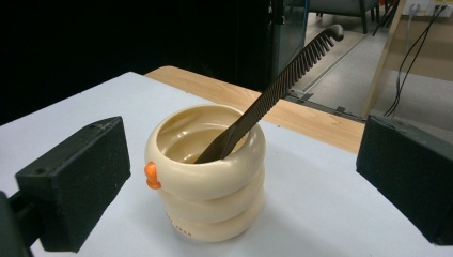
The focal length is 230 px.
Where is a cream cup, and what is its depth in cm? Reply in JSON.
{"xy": [206, 177], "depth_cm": 16.2}
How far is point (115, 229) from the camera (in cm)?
23.7
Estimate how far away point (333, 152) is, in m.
0.300
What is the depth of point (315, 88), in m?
1.848
